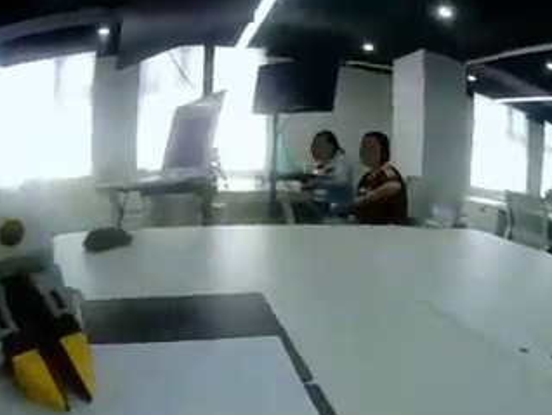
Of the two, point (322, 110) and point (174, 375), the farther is point (322, 110).
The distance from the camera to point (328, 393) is 0.21 metres.
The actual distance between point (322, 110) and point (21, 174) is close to 3.93 metres.
